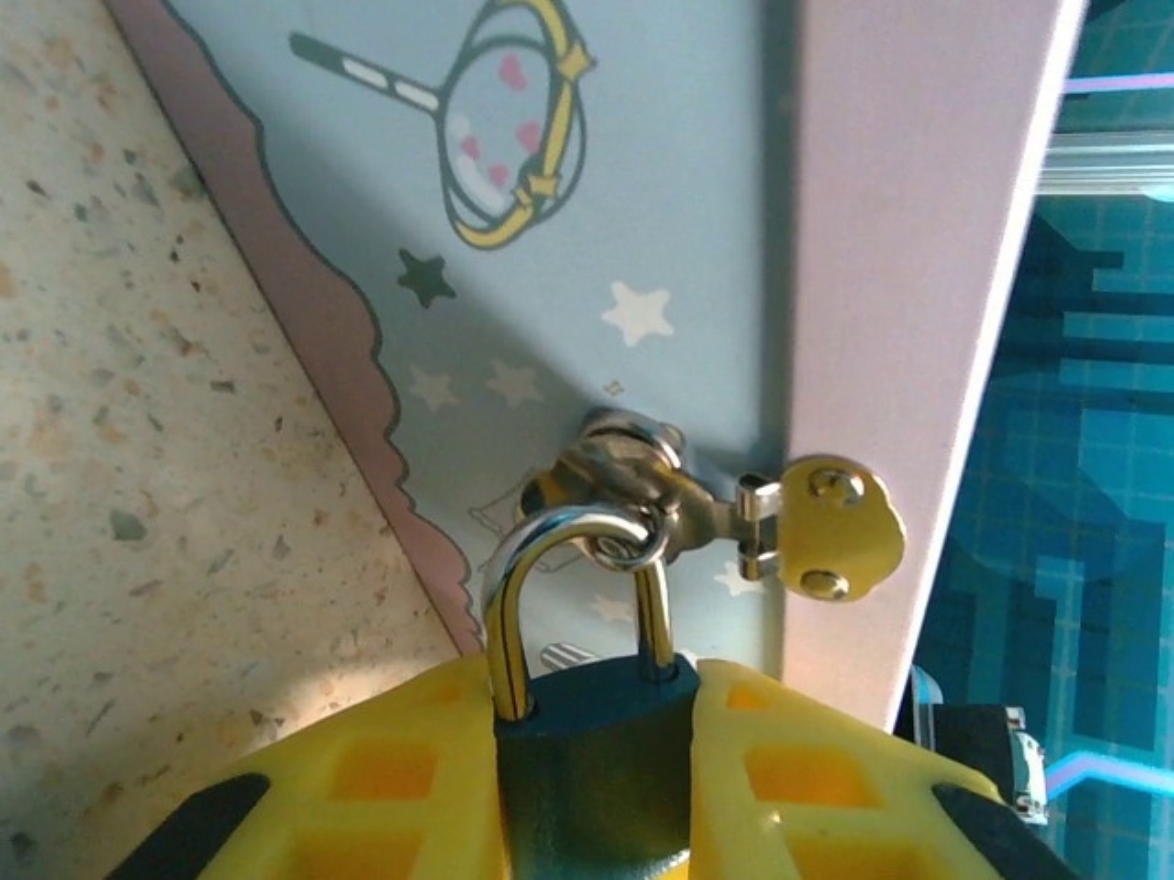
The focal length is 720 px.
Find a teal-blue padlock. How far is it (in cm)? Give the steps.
Pixel: (597, 734)
Opposite edges: (493, 702), (698, 683)
Span in the image = sqrt((698 - 493)^2 + (702 - 683)^2) = 206 px
Real span: about 2.3 cm
Distance = focal length * real span / span in the image = 720 * 2.3 / 206 = 8.0 cm
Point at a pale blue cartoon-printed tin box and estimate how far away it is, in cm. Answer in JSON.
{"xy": [523, 178], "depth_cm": 5.9}
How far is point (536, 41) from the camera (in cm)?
5.1
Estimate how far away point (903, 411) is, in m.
0.06
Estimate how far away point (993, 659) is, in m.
0.58
